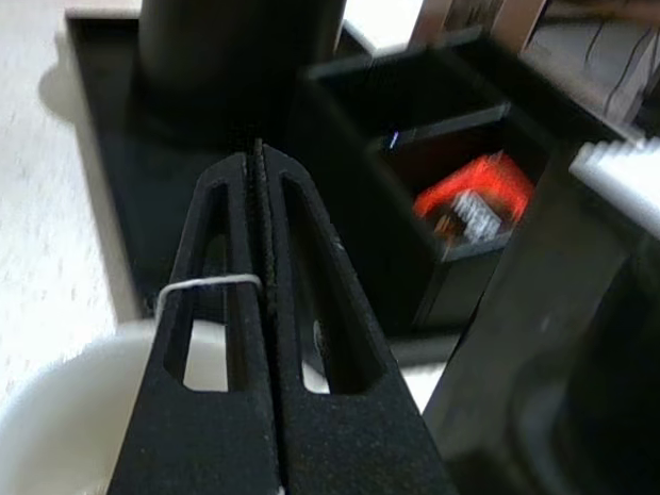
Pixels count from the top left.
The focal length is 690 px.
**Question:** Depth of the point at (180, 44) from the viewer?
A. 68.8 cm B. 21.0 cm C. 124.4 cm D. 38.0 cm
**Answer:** D

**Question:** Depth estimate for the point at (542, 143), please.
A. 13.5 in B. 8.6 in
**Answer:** A

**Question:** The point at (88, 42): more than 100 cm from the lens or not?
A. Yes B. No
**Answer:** B

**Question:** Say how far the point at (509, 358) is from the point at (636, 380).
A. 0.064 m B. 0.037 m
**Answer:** B

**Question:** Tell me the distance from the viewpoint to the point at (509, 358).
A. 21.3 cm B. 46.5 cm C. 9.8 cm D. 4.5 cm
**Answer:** A

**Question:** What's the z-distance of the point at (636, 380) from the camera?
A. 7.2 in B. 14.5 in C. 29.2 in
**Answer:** A

